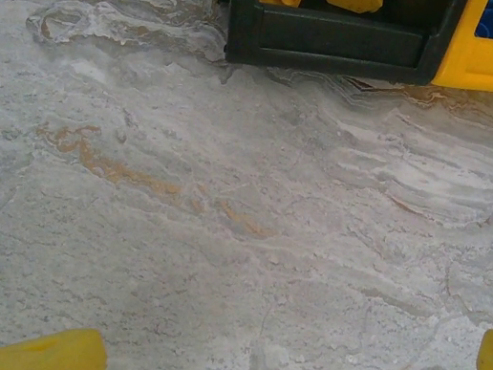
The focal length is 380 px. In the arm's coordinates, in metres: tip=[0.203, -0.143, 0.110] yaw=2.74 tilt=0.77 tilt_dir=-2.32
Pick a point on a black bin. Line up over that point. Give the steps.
Black bin: at (398, 42)
Going straight down, the gripper lands at: (228, 331)
Gap right in the picture ≈ 0.078 m
Gap up in the picture ≈ 0.148 m
Picture right, in the arm's axes = (cos(yaw), sin(yaw)) = (cos(2.74), sin(2.74)) = (-0.920, 0.391)
Picture up, in the arm's axes = (-sin(yaw), cos(yaw)) = (-0.391, -0.920)
Move = gap right × picture right + gap up × picture up = 0.078 × (-0.920, 0.391) + 0.148 × (-0.391, -0.920) = (-0.130, -0.106) m
Target = tip + move = (0.203, -0.143) + (-0.130, -0.106) = (0.073, -0.249) m
Distance to move = √((-0.130)² + (-0.106)²) = 0.168 m
Already lined up (within 0.02 m)? 0.168 ≥ 0.02, so no
